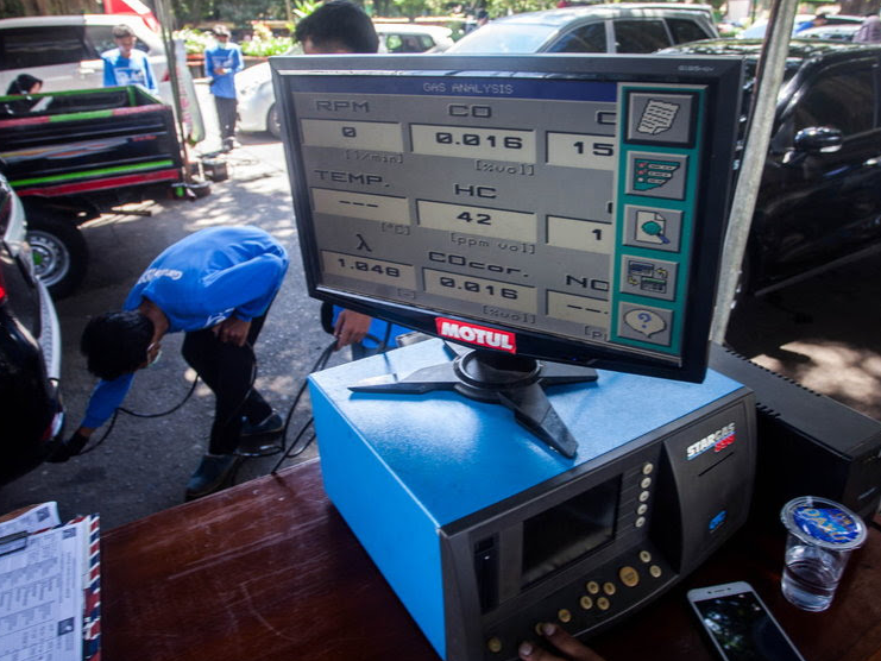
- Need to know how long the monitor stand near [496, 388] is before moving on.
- 25.5cm
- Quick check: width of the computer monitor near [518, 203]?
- 40.4cm
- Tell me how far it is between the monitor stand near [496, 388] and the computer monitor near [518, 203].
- 19.3cm
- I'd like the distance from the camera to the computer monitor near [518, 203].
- 72.5cm
